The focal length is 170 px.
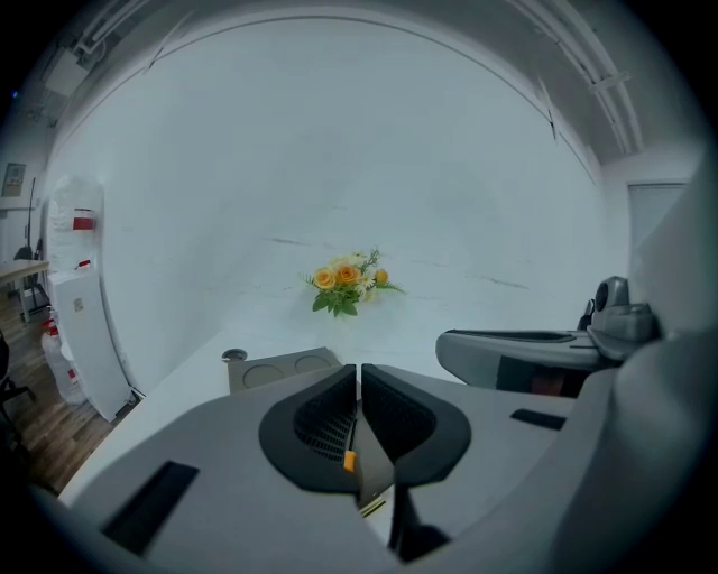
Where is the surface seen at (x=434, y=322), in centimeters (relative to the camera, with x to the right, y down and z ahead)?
(24.7, 12.3, 51.7)

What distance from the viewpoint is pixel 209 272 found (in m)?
0.403

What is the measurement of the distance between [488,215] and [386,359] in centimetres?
57.8

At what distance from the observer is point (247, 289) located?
428mm

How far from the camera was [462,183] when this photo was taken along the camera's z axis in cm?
43.2

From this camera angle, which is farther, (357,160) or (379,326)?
(379,326)

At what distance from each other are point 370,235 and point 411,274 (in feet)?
0.521

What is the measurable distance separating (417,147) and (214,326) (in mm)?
828

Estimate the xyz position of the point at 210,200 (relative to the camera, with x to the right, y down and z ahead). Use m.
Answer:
(-0.425, -0.243, 0.362)

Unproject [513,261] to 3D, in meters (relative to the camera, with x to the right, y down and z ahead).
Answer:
(0.591, -0.088, 0.512)

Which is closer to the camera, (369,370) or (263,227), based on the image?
(369,370)

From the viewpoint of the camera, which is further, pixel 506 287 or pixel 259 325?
pixel 506 287

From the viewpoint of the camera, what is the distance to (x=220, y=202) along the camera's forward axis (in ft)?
1.210

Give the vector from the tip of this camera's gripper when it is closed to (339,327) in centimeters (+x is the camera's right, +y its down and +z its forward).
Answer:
(-5.5, 5.1, 28.9)

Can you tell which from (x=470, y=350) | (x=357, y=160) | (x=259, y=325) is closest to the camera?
(x=470, y=350)

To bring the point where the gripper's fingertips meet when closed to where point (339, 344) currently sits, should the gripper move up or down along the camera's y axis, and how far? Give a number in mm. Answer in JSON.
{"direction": "down", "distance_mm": 98}

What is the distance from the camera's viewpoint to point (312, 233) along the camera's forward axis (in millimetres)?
421

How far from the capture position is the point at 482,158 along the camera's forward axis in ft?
1.376

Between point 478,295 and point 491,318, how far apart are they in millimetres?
140

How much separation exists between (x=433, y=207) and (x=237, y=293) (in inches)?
24.27

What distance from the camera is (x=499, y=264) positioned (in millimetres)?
505

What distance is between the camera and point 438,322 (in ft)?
1.703

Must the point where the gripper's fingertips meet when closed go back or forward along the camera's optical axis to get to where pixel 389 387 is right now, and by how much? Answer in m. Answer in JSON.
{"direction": "back", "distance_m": 0.028}

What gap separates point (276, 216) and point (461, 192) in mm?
545

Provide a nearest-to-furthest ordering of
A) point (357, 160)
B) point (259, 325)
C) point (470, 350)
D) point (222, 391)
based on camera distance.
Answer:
1. point (470, 350)
2. point (222, 391)
3. point (357, 160)
4. point (259, 325)

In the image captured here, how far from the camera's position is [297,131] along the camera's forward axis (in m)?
0.355

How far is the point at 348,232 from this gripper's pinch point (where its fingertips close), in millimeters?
374
